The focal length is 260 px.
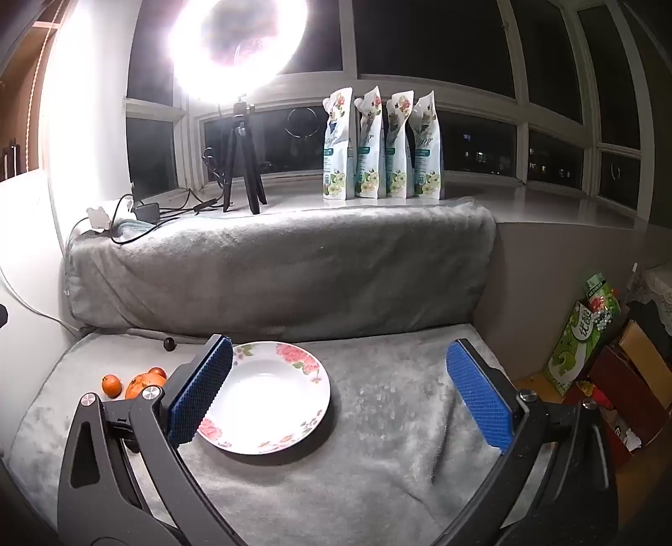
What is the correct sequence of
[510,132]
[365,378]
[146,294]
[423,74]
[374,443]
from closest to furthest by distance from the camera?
[374,443] < [365,378] < [146,294] < [423,74] < [510,132]

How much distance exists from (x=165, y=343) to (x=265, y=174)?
89.5cm

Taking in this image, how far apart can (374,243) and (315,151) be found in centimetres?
86.3

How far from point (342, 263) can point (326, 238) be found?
4.2 centimetres

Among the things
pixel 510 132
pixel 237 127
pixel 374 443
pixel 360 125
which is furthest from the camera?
pixel 510 132

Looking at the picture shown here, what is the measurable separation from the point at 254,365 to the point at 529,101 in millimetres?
1619

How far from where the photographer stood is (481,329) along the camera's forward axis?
1.407 ft

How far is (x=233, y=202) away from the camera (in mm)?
539

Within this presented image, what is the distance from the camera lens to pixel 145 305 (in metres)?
0.358

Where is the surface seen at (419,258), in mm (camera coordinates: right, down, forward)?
(117, -10, 357)

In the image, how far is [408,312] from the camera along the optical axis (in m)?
0.390

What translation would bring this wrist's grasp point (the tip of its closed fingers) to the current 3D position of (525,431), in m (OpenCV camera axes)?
(0.052, 0.010, -0.082)

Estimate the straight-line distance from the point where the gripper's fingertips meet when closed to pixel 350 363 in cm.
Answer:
24.6

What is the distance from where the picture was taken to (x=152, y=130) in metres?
0.718

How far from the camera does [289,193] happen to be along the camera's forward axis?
2.013 feet

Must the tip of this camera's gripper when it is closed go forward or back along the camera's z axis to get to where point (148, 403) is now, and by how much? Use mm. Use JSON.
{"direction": "back", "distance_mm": 74}

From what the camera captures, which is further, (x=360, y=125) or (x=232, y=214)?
(x=360, y=125)

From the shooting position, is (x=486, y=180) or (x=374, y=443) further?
(x=486, y=180)

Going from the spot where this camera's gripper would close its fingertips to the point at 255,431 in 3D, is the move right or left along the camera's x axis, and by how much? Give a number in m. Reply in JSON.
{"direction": "left", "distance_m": 0.095}

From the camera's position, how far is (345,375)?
1.090 ft

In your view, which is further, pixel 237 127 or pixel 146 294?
pixel 237 127

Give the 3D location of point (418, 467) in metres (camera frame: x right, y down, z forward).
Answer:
(0.082, 0.204, 0.192)

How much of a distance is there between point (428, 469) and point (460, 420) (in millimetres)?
78

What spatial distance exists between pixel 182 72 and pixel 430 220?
20.15 inches

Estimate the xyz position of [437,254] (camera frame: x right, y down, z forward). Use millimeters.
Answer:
(145, -16, 355)

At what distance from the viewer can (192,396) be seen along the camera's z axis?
7.0 cm

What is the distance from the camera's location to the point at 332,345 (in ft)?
1.286
